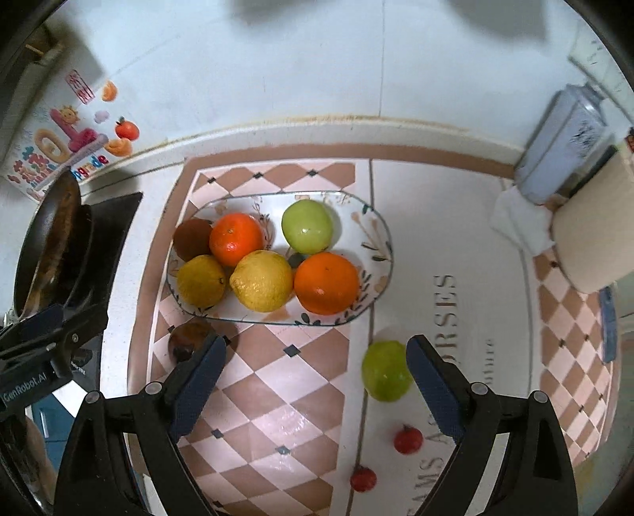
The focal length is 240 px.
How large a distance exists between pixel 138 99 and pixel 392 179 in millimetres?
426

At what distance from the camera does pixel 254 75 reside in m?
0.243

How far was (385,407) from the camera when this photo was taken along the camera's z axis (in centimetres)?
22.4

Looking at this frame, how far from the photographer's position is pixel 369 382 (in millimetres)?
205

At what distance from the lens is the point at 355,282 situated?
22.9cm

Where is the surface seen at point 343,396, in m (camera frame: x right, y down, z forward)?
(0.030, 0.134, 0.234)

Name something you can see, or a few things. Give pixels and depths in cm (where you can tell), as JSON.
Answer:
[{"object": "green fruit", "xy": [385, 375], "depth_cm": 19.7}, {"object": "paper roll", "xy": [591, 246]}, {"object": "tin", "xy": [563, 143]}, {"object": "floral oval plate", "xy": [380, 222], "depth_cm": 26.3}, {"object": "dark brown fruit", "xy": [188, 337], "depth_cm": 21.7}]

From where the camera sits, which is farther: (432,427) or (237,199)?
(237,199)

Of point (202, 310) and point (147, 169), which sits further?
point (147, 169)

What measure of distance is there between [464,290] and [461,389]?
227 millimetres

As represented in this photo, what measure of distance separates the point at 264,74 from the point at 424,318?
363mm

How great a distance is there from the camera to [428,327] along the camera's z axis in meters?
0.247

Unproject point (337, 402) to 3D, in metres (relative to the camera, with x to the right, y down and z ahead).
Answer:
(0.023, 0.140, 0.233)

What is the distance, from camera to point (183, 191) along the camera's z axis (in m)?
0.360

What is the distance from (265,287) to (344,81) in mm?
276

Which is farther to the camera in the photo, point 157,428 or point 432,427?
point 432,427

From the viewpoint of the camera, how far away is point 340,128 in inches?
12.62

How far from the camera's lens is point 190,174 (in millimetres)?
372
